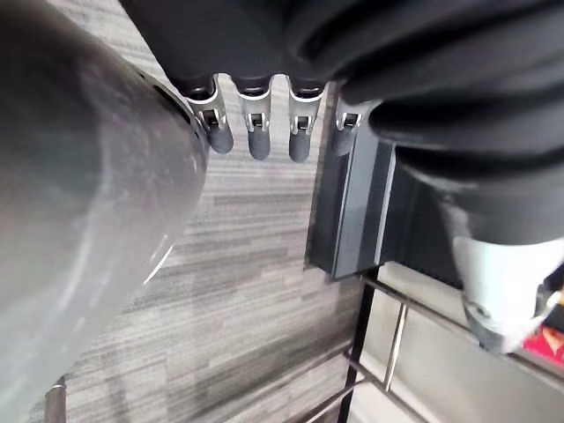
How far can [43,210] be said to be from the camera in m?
0.049

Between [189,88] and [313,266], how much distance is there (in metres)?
0.866

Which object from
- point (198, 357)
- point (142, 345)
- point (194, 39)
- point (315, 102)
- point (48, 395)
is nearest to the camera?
point (194, 39)

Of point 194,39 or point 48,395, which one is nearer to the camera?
point 194,39

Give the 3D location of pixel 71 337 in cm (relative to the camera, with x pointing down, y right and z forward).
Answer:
(2.7, -5.1, 6.3)

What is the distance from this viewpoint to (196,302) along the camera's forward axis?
2.345 feet

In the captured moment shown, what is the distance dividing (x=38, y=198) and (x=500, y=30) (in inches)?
3.38

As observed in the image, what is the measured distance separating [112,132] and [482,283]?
13.0cm

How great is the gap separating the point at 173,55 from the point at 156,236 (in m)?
0.056

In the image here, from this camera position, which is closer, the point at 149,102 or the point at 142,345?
the point at 149,102

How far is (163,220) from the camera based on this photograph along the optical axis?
9.6 cm

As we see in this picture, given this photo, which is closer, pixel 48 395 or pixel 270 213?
pixel 48 395

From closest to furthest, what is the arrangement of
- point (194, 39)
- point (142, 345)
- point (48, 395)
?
point (194, 39) → point (48, 395) → point (142, 345)

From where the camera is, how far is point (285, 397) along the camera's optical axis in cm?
102.3

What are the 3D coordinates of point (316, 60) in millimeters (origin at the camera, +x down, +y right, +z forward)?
(-41, 7, 68)

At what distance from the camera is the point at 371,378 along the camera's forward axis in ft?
3.684

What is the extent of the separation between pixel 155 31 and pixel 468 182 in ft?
0.292

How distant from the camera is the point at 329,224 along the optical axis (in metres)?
0.810

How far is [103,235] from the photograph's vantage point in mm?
64

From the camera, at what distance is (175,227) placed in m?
0.110

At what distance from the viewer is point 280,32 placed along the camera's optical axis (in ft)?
0.215

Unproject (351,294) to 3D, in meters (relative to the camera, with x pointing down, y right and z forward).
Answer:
(0.306, 0.248, 1.103)

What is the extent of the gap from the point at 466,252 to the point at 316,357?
111.5cm
